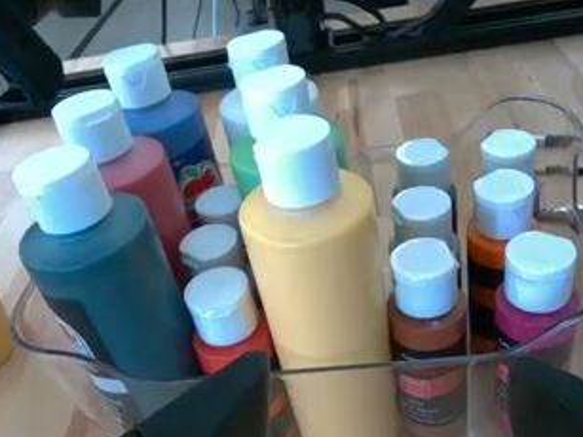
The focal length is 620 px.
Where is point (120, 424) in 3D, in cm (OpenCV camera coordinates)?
(-7.4, 9.0, 26.7)

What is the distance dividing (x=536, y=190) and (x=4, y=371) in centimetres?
33.0

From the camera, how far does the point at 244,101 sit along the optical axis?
0.25 m

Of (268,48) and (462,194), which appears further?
(462,194)

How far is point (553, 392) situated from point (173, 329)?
18.5cm

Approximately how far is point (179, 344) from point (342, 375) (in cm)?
7.0

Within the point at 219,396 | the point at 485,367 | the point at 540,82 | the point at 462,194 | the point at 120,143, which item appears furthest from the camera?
the point at 540,82

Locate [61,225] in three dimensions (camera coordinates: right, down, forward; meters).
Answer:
(-0.081, 0.003, 0.223)

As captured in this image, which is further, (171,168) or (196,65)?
(196,65)

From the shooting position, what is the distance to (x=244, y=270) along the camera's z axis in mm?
280

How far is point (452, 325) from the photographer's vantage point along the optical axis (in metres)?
0.24

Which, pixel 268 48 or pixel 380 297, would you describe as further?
pixel 268 48

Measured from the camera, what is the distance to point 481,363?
0.719ft

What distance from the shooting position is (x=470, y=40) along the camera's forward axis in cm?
66.6

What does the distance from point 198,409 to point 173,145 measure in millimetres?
239

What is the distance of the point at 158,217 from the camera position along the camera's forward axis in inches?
10.90

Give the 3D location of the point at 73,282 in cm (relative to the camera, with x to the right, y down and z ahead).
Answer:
(-7.7, 2.3, 22.2)

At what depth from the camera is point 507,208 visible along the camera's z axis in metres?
0.26

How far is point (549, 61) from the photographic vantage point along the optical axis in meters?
0.61

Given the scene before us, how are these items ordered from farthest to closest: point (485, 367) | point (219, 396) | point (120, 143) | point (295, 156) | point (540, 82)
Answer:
1. point (540, 82)
2. point (120, 143)
3. point (485, 367)
4. point (295, 156)
5. point (219, 396)

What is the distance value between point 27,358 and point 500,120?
0.41m

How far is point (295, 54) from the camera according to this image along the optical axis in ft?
2.22

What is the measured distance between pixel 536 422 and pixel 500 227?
0.614 ft
